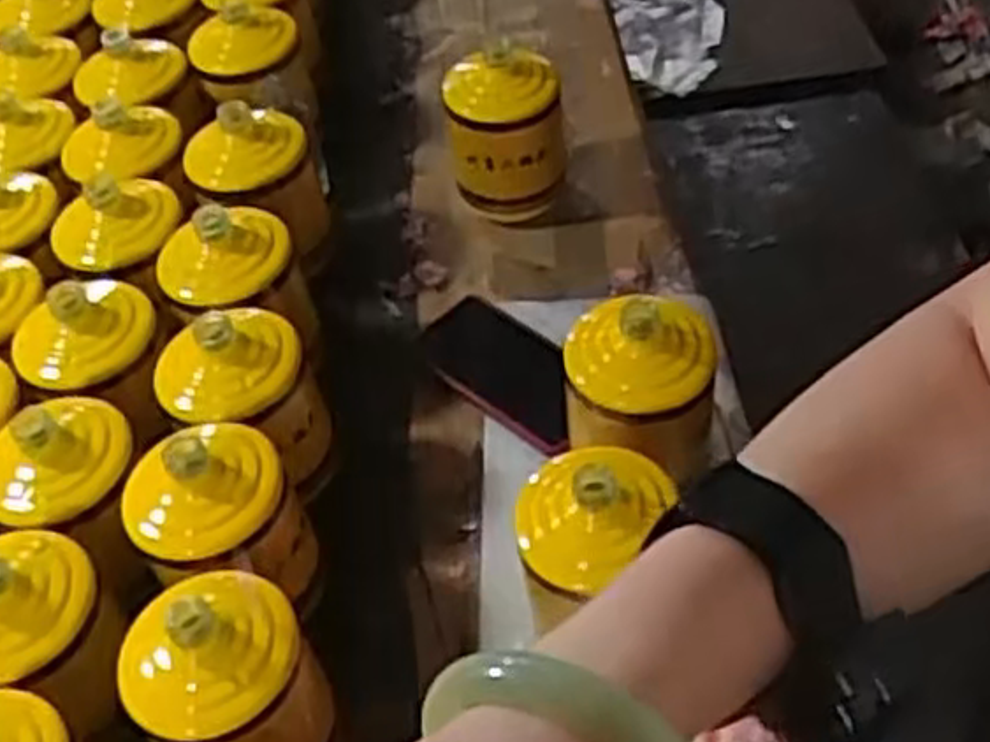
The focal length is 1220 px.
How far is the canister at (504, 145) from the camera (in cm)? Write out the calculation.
Edge pixels: (503, 45), (503, 223)
True size ~ 15.8 cm
Size in the image = 223 - 45 = 178 px
Depth = focal length * true size / size in the image = 1220 * 15.8 / 178 = 108.3 cm
